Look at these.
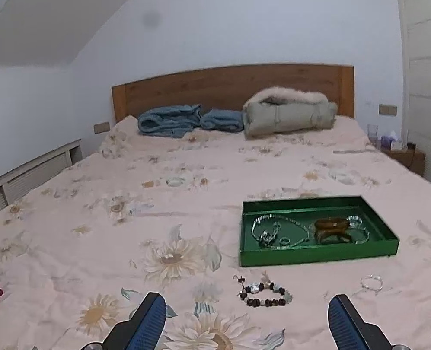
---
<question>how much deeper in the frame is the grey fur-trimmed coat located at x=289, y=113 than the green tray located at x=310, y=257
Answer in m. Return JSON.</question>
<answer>{"estimate_m": 1.03}</answer>
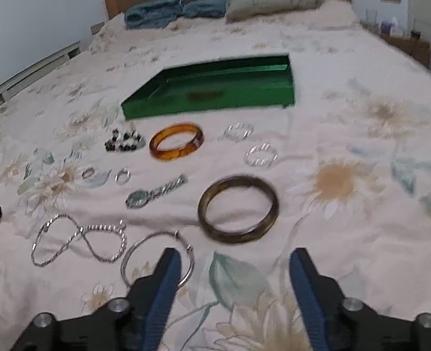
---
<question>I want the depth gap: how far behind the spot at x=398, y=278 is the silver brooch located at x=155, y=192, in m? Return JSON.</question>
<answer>{"estimate_m": 0.14}</answer>
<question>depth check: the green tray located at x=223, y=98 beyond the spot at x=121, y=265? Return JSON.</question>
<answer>{"estimate": true}</answer>
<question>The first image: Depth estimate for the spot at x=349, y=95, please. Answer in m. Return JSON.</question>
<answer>{"estimate_m": 1.75}</answer>
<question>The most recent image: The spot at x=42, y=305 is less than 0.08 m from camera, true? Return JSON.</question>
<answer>{"estimate": false}</answer>
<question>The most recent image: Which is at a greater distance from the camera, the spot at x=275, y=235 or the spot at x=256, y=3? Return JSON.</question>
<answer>{"estimate": "spot at x=256, y=3"}</answer>
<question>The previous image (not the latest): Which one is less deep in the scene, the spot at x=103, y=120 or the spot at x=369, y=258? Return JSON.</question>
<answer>{"estimate": "spot at x=369, y=258"}</answer>
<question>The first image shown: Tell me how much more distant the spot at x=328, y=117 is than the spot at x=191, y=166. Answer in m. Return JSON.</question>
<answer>{"estimate_m": 0.32}</answer>
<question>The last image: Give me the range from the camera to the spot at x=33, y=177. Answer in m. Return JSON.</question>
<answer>{"estimate_m": 0.38}</answer>
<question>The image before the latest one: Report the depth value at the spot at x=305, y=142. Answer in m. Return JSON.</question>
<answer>{"estimate_m": 1.35}</answer>
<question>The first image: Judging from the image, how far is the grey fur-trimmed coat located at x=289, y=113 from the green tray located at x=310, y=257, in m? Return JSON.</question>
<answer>{"estimate_m": 1.17}</answer>
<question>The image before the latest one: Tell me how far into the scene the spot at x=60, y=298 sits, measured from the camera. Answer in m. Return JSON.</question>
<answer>{"estimate_m": 0.39}</answer>
